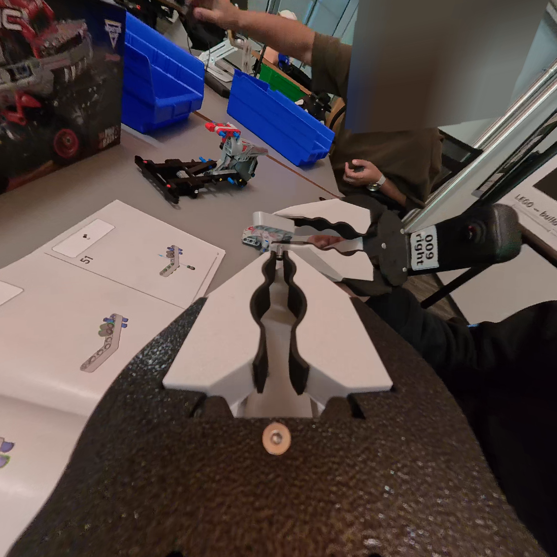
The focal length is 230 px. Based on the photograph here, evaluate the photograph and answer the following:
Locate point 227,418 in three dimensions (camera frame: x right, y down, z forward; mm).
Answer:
(-12, 33, 56)

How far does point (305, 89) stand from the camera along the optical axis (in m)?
2.151

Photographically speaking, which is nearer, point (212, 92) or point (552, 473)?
point (552, 473)

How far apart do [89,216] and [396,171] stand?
88.3 centimetres

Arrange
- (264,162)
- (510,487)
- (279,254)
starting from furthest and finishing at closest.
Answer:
(264,162) > (510,487) > (279,254)

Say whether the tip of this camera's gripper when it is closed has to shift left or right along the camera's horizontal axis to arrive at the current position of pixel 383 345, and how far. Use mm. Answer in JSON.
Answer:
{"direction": "right", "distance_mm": 34}

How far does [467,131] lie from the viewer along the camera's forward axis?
3.136 m

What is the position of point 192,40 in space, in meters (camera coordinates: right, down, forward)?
(-1.100, -3.033, 2.978)

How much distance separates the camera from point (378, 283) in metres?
0.214

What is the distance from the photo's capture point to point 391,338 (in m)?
0.079

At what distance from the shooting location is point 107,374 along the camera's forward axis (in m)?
0.148

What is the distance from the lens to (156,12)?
8.570ft

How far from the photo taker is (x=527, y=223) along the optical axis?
556mm

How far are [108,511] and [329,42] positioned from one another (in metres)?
0.911

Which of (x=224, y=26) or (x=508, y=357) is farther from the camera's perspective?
(x=224, y=26)

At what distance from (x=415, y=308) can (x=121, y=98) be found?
0.460 metres

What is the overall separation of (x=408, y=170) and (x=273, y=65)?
6.849 feet

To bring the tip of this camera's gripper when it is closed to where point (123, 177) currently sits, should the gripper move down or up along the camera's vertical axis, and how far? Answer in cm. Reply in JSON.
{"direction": "up", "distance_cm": 10.8}

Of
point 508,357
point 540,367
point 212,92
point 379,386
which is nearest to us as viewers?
point 379,386

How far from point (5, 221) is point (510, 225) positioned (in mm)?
384

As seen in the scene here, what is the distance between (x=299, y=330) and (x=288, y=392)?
0.486ft

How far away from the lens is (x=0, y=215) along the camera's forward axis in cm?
18.6

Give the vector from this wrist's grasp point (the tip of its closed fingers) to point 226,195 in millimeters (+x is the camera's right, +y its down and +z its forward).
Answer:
(-83, -117, 220)

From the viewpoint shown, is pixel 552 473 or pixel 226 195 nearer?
pixel 552 473

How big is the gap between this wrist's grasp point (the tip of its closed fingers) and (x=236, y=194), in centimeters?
28.0

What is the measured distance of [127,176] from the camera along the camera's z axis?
0.951ft

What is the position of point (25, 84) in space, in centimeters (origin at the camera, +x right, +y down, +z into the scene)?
(-19.2, -14.7, 17.7)
